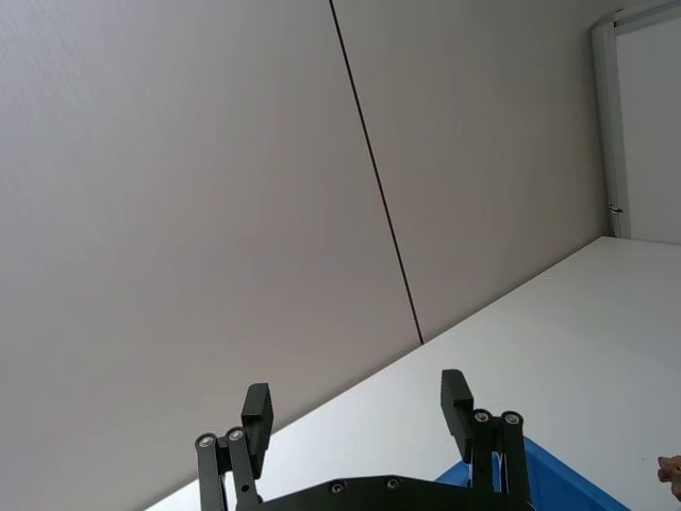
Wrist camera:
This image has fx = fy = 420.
**what is the distance from camera to the spot at (537, 291) minus the distance to the spot at (226, 48)**
Approx. 22 cm

**Give me the range from the camera to the spot at (522, 106).**
Approx. 62 cm

**What's the camera depth reading for the spot at (392, 28)?**
Approx. 51 cm

**Give me the range from the camera to the spot at (97, 462).**
Approx. 43 cm

**How much distance lies between the spot at (522, 106) and the spot at (99, 200), point to point?**
Approx. 57 cm

**How much distance separates the camera from the spot at (113, 191)?**
Approx. 40 cm

**What's the depth to the spot at (99, 200)?**
Approx. 40 cm

